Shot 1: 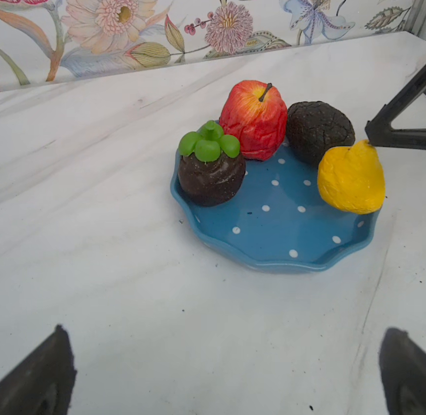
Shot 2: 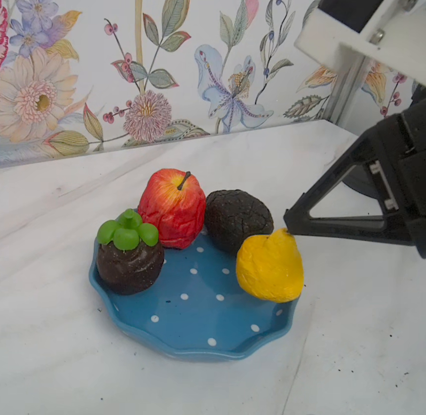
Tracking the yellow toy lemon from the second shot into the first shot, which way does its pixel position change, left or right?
right
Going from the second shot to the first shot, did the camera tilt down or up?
down
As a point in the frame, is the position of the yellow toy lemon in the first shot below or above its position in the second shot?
above
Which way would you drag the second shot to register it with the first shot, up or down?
up
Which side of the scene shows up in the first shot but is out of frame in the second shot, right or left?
left
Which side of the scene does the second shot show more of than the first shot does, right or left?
right
